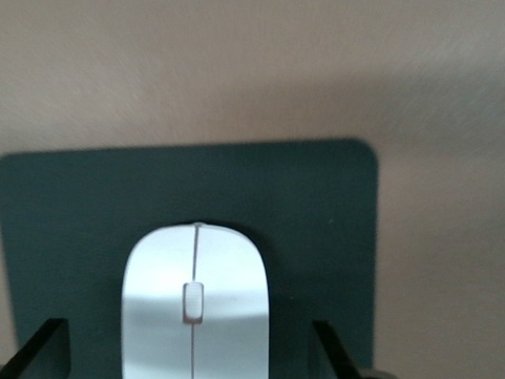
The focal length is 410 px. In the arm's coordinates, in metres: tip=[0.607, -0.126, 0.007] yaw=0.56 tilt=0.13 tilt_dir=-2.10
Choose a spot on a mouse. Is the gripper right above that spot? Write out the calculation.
Mouse: pixel (195, 294)
Spot straight below the gripper: (188, 343)
Gap right in the picture ≈ 0.005 m
Gap up in the picture ≈ 0.025 m
Picture right, in the arm's axes = (cos(yaw), sin(yaw)) = (cos(0.56), sin(0.56)) = (0.847, 0.531)
Picture up, in the arm's axes = (-sin(yaw), cos(yaw)) = (-0.531, 0.847)
Move = gap right × picture right + gap up × picture up = 0.005 × (0.847, 0.531) + 0.025 × (-0.531, 0.847) = (-0.009, 0.024) m
New position = tip + move = (0.607, -0.126) + (-0.009, 0.024) = (0.598, -0.102) m
Distance to move = √((-0.009)² + 0.024²) = 0.026 m
Lined up (within 0.02 m)? 0.026 ≥ 0.02, so no
